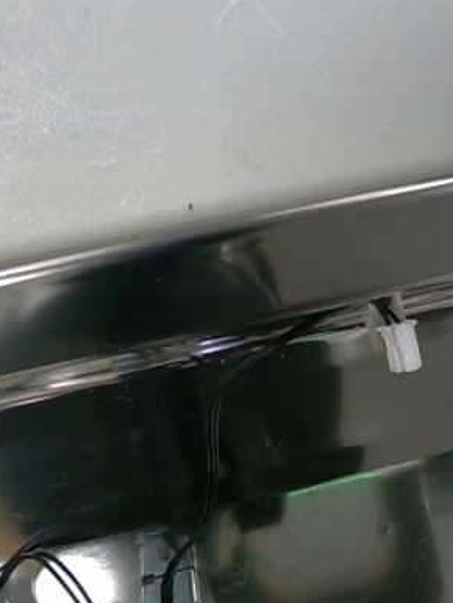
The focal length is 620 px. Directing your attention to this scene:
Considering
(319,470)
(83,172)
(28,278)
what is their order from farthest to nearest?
1. (319,470)
2. (83,172)
3. (28,278)

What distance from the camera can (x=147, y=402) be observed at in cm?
10.3

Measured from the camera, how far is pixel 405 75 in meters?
0.093

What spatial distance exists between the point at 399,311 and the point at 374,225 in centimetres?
3.9

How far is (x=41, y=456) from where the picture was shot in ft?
0.340

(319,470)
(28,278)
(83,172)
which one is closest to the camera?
(28,278)

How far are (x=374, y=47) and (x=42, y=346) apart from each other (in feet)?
0.209

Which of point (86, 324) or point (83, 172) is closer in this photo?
point (86, 324)

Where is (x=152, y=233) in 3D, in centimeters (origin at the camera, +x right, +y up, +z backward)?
(-1.1, 1.0, -9.6)

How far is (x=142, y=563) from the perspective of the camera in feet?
0.372

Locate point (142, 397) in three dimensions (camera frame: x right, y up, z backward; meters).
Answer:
(-0.014, -0.016, -0.103)

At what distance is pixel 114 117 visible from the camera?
0.090 metres

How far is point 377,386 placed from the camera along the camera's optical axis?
108mm

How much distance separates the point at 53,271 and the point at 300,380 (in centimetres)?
5.4

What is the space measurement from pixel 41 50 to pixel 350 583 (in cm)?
11.1

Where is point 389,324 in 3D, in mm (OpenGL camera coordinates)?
(28, -4, -103)

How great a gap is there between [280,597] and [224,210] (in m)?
0.079

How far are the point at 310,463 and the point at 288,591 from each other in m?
0.031

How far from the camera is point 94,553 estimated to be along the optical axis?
111mm

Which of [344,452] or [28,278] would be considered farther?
[344,452]

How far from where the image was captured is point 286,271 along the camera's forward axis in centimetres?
6.7

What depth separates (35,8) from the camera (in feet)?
0.277

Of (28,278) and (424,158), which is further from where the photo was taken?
(424,158)
